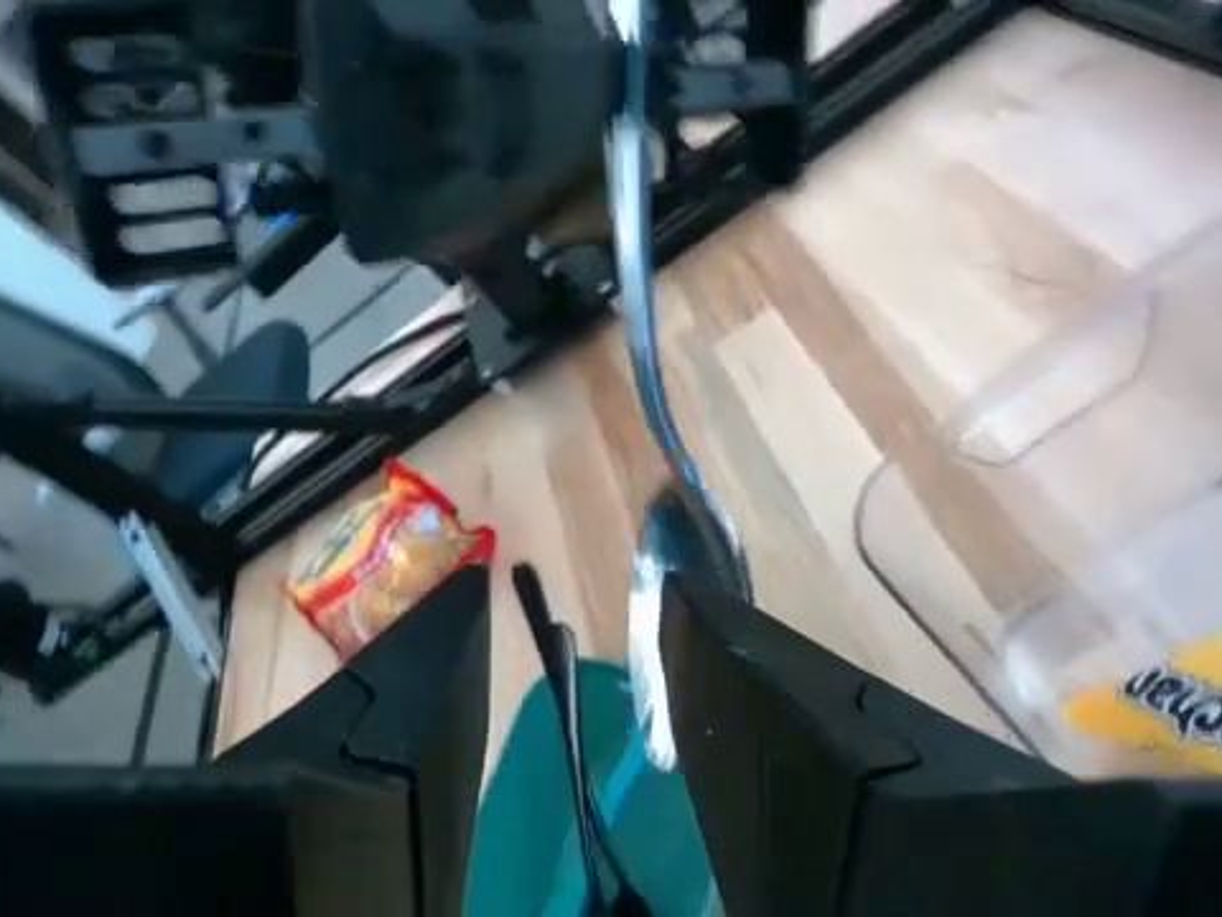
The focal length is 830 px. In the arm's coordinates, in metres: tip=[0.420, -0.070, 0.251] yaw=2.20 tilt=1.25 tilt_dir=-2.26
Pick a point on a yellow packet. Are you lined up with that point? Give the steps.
Yellow packet: pixel (1210, 709)
Spot straight below the gripper: below the picture
Gap right in the picture ≈ 0.079 m
Gap up in the picture ≈ 0.045 m
Picture right, in the arm's axes = (cos(yaw), sin(yaw)) = (cos(2.20), sin(2.20)) = (-0.589, 0.808)
Picture up, in the arm's axes = (-sin(yaw), cos(yaw)) = (-0.808, -0.589)
Move = gap right × picture right + gap up × picture up = 0.079 × (-0.589, 0.808) + 0.045 × (-0.808, -0.589) = (-0.083, 0.037) m
New position = tip + move = (0.420, -0.070) + (-0.083, 0.037) = (0.337, -0.033) m
Distance to move = √((-0.083)² + 0.037²) = 0.091 m
Lined up (within 0.02 m)? 0.091 ≥ 0.02, so no
